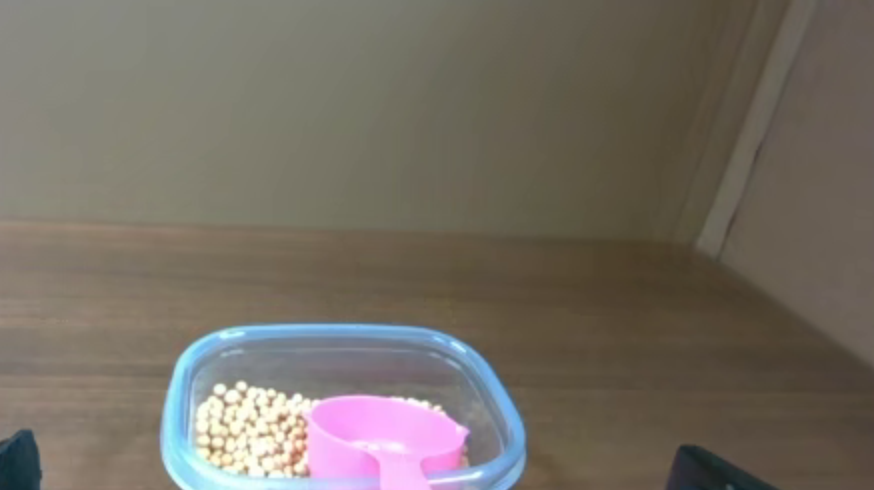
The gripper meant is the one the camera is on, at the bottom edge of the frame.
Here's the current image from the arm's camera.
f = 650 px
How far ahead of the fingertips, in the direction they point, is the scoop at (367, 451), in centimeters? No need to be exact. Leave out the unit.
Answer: 13
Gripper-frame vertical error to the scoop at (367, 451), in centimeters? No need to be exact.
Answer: 12 down
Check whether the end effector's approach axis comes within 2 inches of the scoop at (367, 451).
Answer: no
